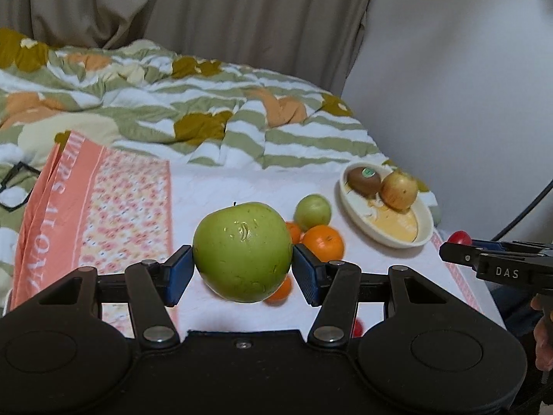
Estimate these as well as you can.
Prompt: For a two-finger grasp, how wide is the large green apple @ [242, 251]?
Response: Approx. 4.8 cm.

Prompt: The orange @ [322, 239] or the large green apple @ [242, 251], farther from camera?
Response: The orange.

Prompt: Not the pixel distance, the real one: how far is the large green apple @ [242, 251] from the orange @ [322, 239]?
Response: Approx. 23.3 cm.

